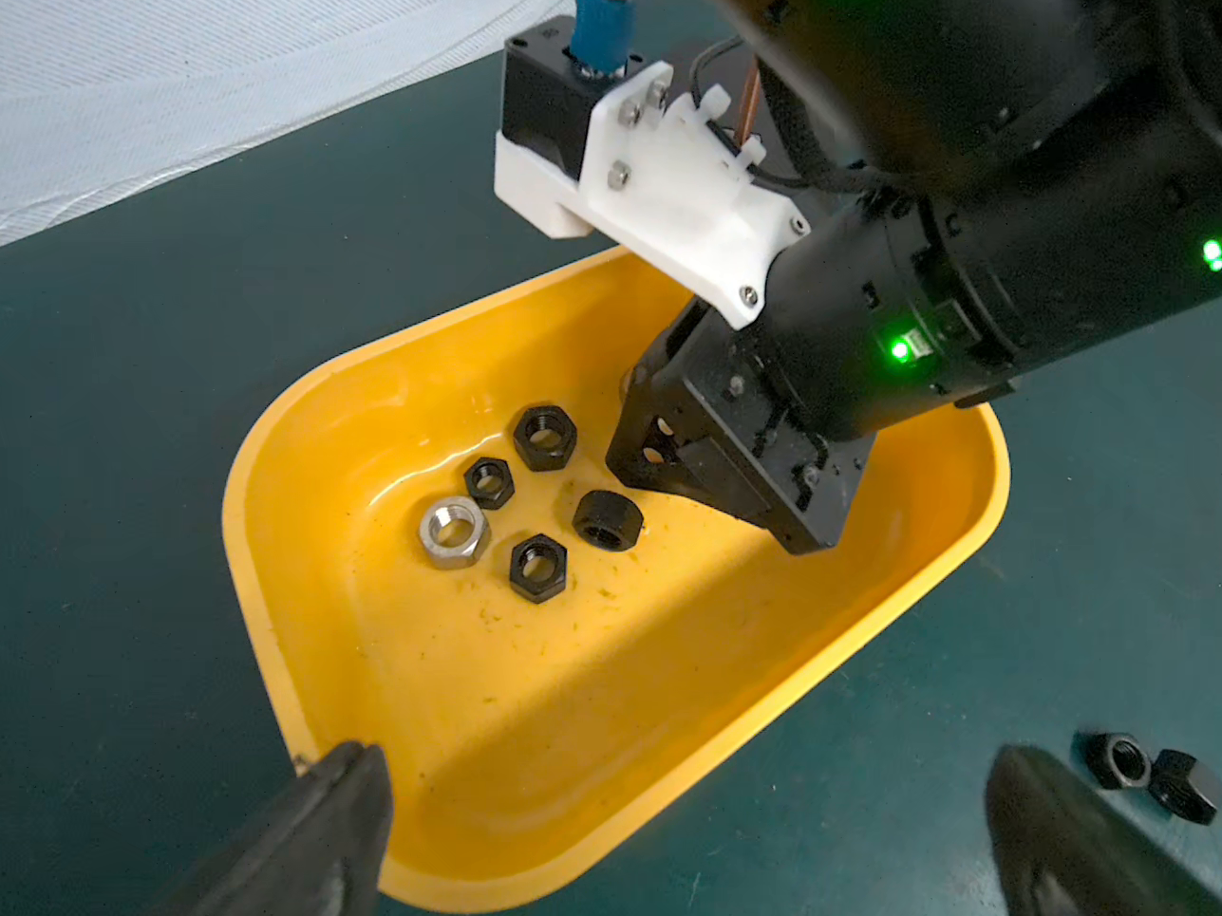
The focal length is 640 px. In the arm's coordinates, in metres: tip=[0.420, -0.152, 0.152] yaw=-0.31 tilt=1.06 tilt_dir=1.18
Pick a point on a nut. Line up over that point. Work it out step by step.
Nut: at (537, 560)
Going straight down, the gripper lands at: (646, 820)
Gap right in the image: about -0.041 m
Gap up in the image: about 0.087 m
Image right, in the arm's axes = (cos(yaw), sin(yaw)) = (cos(-0.31), sin(-0.31)) = (0.952, -0.305)
Image up, in the arm's axes = (-sin(yaw), cos(yaw)) = (0.305, 0.952)
Move = gap right * image right + gap up * image up = -0.041 * (0.952, -0.305) + 0.087 * (0.305, 0.952) = (-0.012, 0.095) m
Goal = tip + move = (0.420, -0.152) + (-0.012, 0.095) = (0.408, -0.057) m
Length of the move = sqrt((-0.012)^2 + 0.095^2) = 0.096 m
Already lined up (within 0.02 m)? 0.096 >= 0.02, so no
